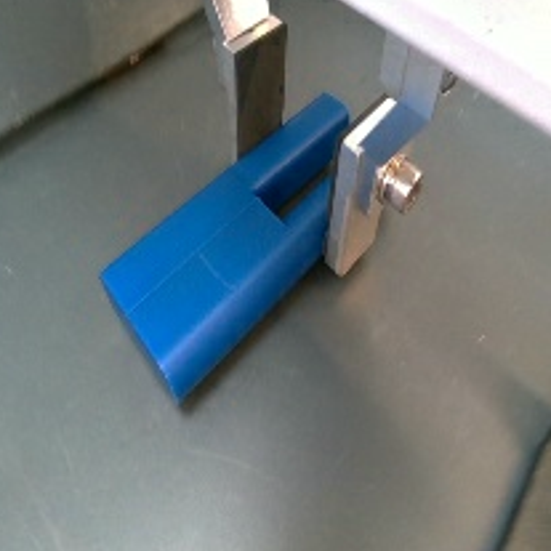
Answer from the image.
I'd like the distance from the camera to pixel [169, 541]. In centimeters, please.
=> 10.5 cm
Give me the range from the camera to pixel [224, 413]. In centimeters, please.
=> 12.2 cm
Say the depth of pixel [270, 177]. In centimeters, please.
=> 15.3 cm
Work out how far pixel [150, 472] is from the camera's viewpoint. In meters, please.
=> 0.114 m
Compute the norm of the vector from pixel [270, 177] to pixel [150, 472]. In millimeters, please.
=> 85 mm
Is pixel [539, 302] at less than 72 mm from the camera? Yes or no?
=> no
